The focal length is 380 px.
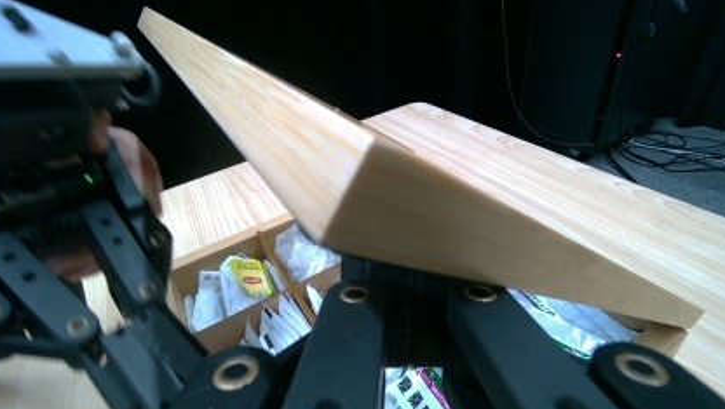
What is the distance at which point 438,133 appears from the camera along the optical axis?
563mm

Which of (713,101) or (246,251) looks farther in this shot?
(713,101)

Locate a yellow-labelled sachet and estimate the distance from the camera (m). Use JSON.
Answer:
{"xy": [248, 277], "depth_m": 0.262}

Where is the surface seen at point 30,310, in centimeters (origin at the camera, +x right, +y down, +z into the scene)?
(-9.7, 3.1, 11.0)

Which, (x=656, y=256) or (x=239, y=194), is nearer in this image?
(x=656, y=256)

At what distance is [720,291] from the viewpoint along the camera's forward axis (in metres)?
0.288

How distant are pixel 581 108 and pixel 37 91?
1853mm

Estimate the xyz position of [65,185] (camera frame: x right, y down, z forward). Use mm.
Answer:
(-106, -7, 135)

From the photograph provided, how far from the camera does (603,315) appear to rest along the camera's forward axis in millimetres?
195

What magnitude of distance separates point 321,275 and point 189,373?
0.138m

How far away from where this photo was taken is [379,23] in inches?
44.92

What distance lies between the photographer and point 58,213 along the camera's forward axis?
0.136 metres

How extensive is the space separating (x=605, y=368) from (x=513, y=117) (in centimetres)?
190.8

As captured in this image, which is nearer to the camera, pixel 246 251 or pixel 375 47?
pixel 246 251

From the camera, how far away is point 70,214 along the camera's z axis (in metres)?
0.139

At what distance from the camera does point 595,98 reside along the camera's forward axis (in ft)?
5.094

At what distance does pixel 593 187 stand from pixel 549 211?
71mm

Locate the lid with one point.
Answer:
[483, 195]

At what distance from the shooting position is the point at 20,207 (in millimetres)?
126
